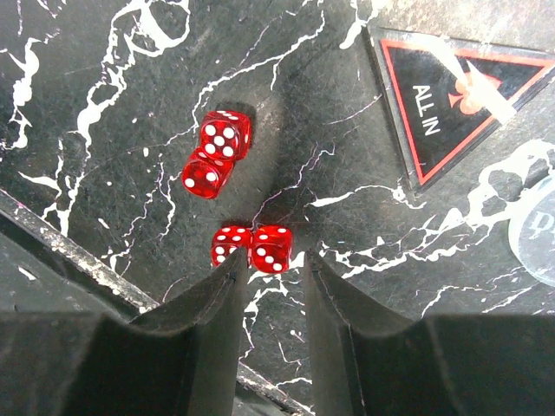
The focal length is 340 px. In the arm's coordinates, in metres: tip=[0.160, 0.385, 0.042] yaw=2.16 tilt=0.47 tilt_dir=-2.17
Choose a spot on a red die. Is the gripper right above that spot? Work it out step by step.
Red die: pixel (226, 138)
Spot straight below the gripper: (280, 239)
Gap right in the picture: about -0.019 m
Gap up in the picture: about 0.050 m
Picture right, in the arm's axes = (cos(yaw), sin(yaw)) = (cos(2.16), sin(2.16)) = (-0.556, 0.831)
Picture up, in the arm's axes = (-sin(yaw), cos(yaw)) = (-0.831, -0.556)
Move = gap right * picture right + gap up * picture up = -0.019 * (-0.556, 0.831) + 0.050 * (-0.831, -0.556) = (-0.031, -0.044) m
Goal = tip + move = (0.160, 0.385) + (-0.031, -0.044) = (0.129, 0.341) m
Distance to move = sqrt((-0.031)^2 + (-0.044)^2) = 0.054 m
Lined up (within 0.02 m)? 0.054 >= 0.02, so no
